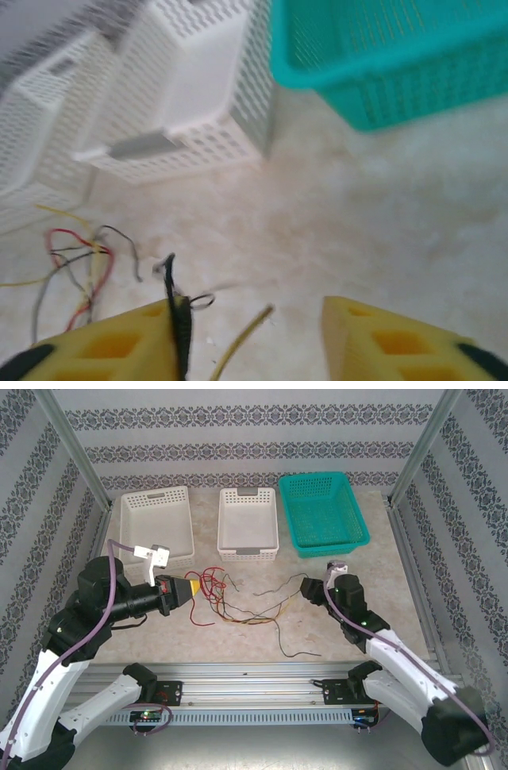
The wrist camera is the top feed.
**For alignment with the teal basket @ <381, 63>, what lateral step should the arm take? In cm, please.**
Just about 6.8 centimeters right.

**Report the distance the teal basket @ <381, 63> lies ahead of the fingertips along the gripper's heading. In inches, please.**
The teal basket @ <381, 63>: 4.3 inches.

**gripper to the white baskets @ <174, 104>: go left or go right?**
Left, as far as I can tell.

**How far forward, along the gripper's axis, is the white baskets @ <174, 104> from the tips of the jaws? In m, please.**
Estimated 0.390 meters.

